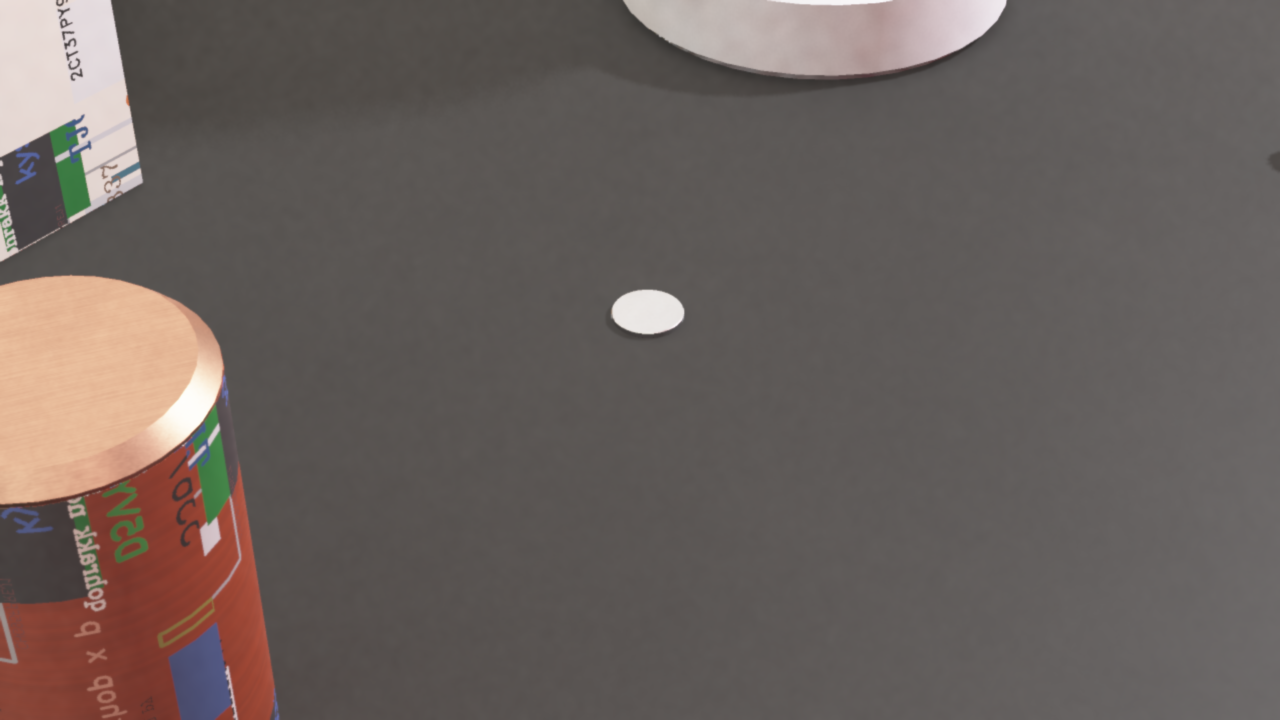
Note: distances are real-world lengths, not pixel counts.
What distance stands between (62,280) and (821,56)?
1.150ft

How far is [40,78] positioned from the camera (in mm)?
593

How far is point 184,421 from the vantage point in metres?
0.365

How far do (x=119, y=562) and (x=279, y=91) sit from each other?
1.144 feet

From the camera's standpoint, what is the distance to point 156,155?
657 millimetres

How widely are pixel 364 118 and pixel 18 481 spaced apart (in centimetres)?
34.0

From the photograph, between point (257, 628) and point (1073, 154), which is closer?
point (257, 628)

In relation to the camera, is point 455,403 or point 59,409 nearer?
point 59,409

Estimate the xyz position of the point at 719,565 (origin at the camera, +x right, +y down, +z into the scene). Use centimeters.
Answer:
(2.0, 5.2, 50.8)

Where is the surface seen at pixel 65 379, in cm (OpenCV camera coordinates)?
(-10.6, 0.4, 37.1)

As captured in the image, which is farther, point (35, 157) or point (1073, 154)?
point (1073, 154)

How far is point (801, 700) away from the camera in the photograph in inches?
18.60

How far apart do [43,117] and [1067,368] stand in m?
0.309

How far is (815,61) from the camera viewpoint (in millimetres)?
687

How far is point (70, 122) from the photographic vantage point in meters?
0.609

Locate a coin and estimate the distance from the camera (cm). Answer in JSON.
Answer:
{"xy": [647, 314], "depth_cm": 58.7}

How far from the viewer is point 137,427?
36.0cm

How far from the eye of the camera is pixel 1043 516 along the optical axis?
0.522 metres
